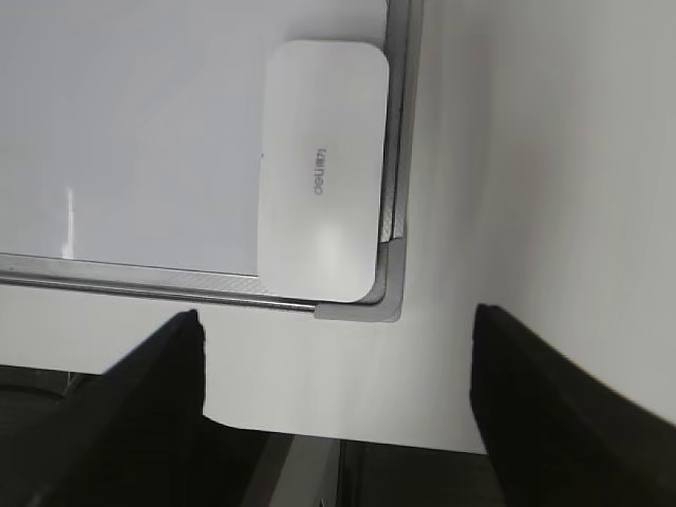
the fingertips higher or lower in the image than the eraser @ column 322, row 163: lower
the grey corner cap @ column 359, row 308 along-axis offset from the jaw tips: 14.9 cm
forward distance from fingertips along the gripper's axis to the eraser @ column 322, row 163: 17.2 cm
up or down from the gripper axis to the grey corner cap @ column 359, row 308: down
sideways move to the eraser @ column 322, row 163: 0.4 cm to the left
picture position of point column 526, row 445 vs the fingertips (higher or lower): lower
